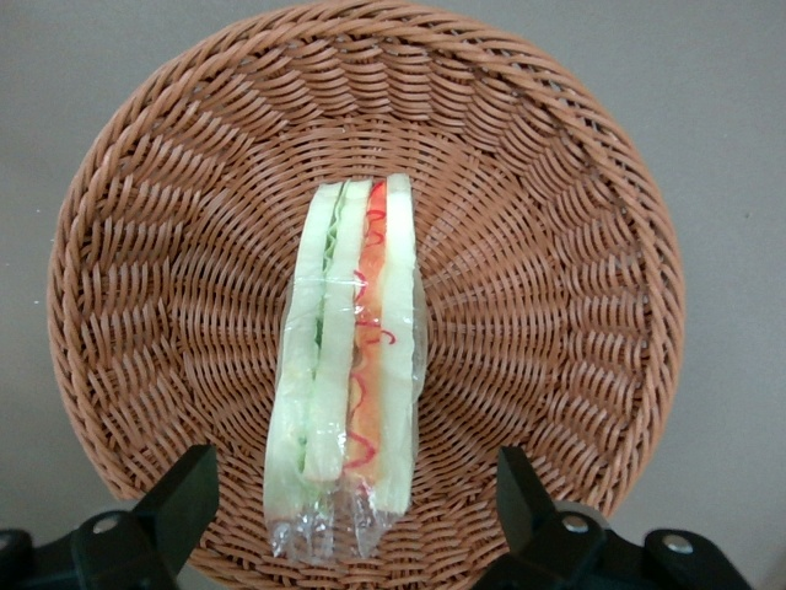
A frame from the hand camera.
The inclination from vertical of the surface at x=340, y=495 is 76°.
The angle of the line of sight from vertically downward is 10°.
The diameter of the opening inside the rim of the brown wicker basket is 10.5 in.
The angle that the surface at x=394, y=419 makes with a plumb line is 51°.
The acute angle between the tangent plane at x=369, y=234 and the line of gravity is 52°.
